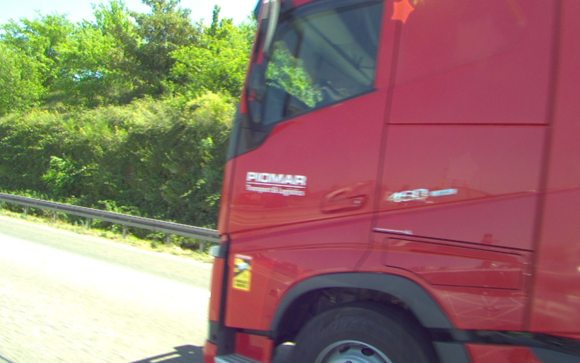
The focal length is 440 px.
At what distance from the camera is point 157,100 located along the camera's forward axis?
79.7ft

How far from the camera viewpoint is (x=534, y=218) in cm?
213

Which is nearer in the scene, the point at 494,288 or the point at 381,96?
the point at 494,288

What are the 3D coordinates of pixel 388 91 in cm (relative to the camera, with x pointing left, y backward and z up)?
(-59, -266, 52)

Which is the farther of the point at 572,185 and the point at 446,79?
the point at 446,79

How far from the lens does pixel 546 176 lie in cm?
213

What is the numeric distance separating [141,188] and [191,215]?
336 centimetres

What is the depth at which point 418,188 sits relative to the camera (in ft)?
8.00

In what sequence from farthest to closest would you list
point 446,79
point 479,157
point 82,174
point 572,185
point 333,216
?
1. point 82,174
2. point 333,216
3. point 446,79
4. point 479,157
5. point 572,185

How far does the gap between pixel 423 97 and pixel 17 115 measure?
2734 centimetres

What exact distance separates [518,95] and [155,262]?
29.7 feet

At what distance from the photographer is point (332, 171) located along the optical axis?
276 cm

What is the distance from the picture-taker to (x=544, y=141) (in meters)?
2.14

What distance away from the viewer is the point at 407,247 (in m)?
2.44

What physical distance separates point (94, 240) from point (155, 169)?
532 cm

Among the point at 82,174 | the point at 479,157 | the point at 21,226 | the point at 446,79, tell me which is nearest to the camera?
the point at 479,157

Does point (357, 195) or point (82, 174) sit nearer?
point (357, 195)

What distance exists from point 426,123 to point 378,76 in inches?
15.3

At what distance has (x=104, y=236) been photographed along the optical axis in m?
13.6

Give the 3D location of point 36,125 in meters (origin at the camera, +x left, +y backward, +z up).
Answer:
(13.09, -22.69, 2.77)

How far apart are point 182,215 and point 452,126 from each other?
14.4 meters

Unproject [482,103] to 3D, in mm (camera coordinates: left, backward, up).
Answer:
(-1004, -2320, 391)

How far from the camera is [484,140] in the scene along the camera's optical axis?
229 cm
